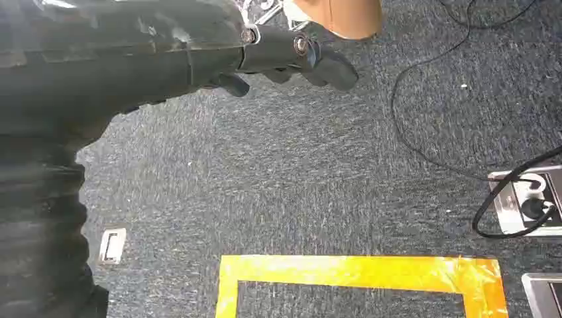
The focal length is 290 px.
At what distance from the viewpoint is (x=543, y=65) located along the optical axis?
0.568m

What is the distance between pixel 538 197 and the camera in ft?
1.616

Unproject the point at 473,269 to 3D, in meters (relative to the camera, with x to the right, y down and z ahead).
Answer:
(0.337, 0.198, 0.504)

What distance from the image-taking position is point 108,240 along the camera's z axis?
1035mm

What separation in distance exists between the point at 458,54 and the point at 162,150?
38.58 inches

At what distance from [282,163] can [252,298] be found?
0.351m

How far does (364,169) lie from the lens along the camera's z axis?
66.9cm

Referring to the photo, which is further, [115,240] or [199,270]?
[115,240]

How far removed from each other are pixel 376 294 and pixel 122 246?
2.836 feet

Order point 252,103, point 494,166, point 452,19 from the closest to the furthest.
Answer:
point 494,166 < point 452,19 < point 252,103

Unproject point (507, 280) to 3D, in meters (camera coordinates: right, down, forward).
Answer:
(0.378, 0.207, 0.478)

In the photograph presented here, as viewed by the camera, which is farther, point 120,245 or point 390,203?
point 120,245

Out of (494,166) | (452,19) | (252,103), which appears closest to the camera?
(494,166)

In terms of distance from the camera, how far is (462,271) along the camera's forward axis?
1.677 feet

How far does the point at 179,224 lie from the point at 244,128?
0.363m

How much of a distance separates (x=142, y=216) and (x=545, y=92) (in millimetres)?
1153

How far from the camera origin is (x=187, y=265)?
822mm

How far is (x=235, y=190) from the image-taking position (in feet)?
2.734

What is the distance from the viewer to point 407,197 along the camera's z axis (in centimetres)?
60.2

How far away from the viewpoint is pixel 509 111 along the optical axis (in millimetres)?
567

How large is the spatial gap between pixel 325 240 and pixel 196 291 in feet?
1.305

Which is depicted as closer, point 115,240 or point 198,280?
point 198,280

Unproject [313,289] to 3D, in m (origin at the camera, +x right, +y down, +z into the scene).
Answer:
(0.063, 0.290, 0.629)
